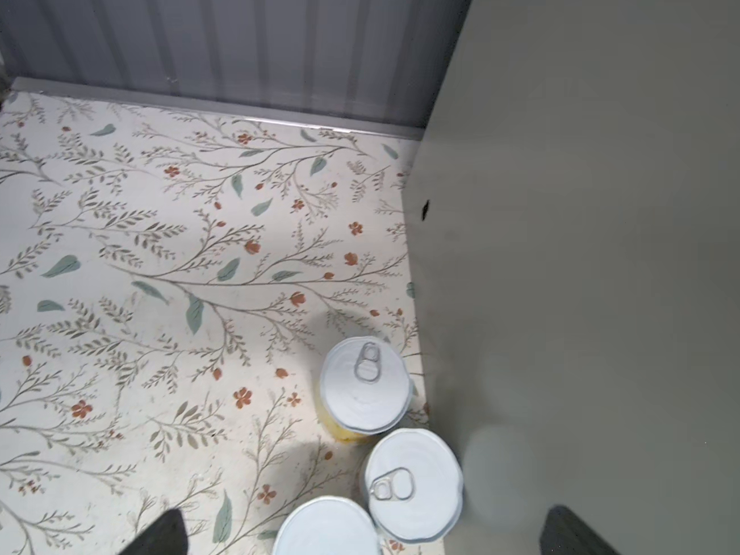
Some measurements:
[request] How far does the yellow-labelled can lie from the point of view of this shot?
[reply] 307 mm
[request] need width of the yellow-labelled can
[reply] 76 mm
